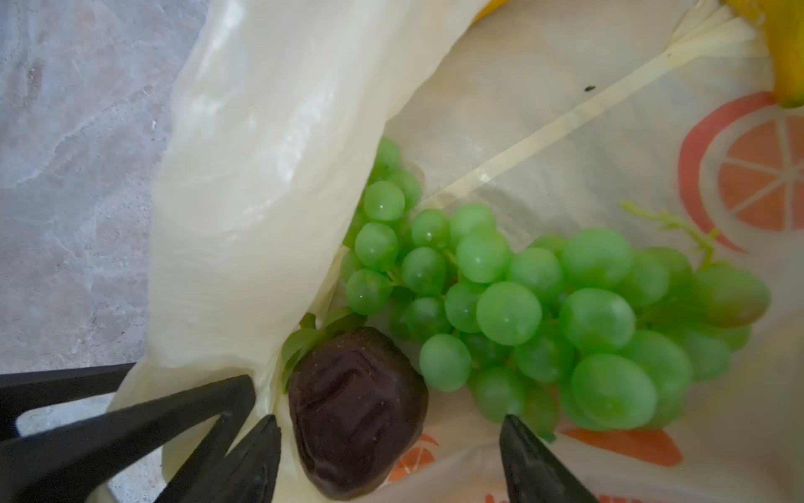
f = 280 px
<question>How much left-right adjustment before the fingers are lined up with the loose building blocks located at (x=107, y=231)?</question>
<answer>not in this picture</answer>
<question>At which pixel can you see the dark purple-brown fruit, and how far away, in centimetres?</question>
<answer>(x=356, y=414), 9.7 cm</answer>
